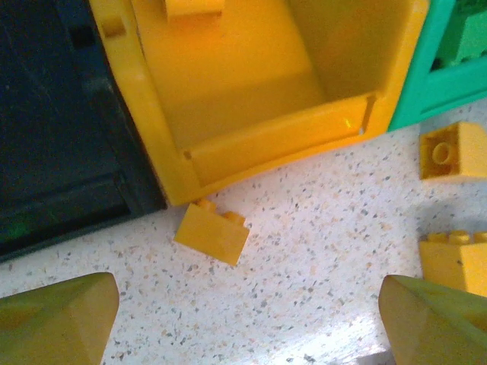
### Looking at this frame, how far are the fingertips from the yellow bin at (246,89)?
about 123 millimeters

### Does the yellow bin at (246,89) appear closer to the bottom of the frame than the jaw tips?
no

